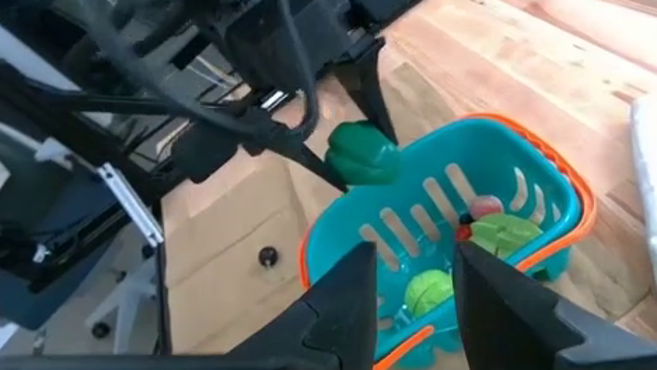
Is the point at (x=397, y=307) nearer to the point the photo was taken from than the point at (x=357, y=279)? Reply YES or NO. Answer: NO
Quick one: the point at (x=642, y=140) or the point at (x=590, y=34), which is farther out from the camera? Answer: point at (x=590, y=34)
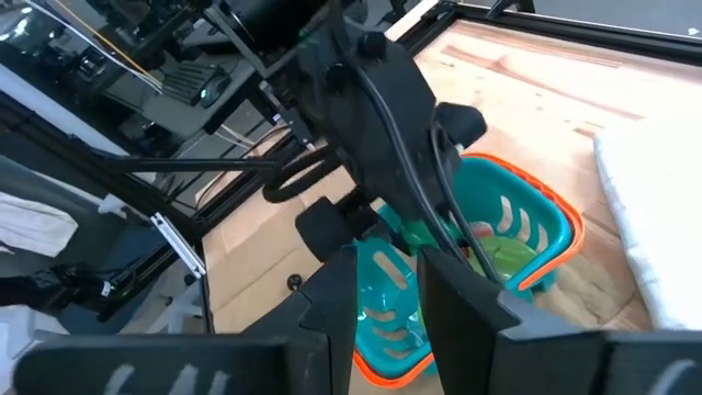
Is the point at (x=634, y=201) nearer to the point the photo was taken from than the point at (x=496, y=300)? Reply YES or NO. Answer: NO
Quick one: the point at (x=441, y=359) or the point at (x=206, y=55), which is farther out from the camera? Answer: point at (x=206, y=55)
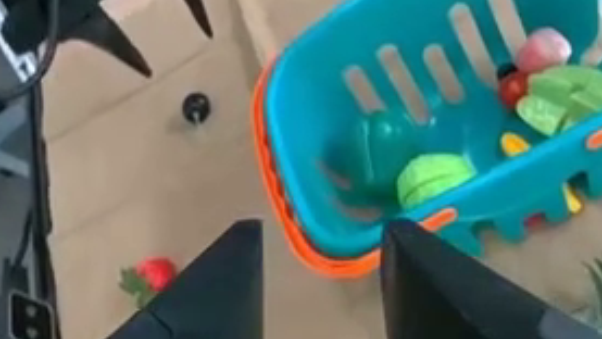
Is the point at (x=285, y=222) nearer to the point the photo was taken from than the point at (x=198, y=290)? Reply YES or NO. Answer: NO
Quick one: the point at (x=251, y=311) or the point at (x=405, y=140), which is farther out from the camera? Answer: point at (x=405, y=140)
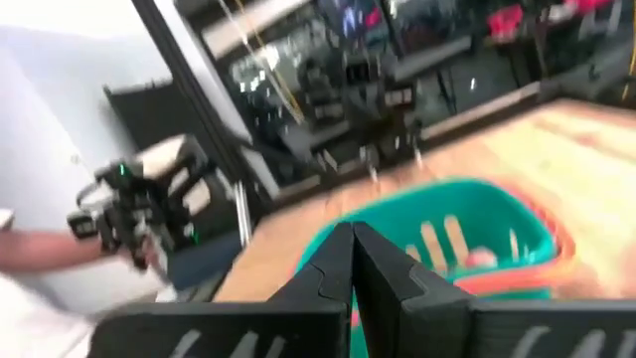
Is the point at (x=611, y=257) nearer to the point the photo was taken from than the point at (x=11, y=53)? Reply YES or NO. Answer: YES
Quick one: the point at (x=286, y=88) or the point at (x=498, y=83), which is farther out from the camera? Answer: point at (x=286, y=88)
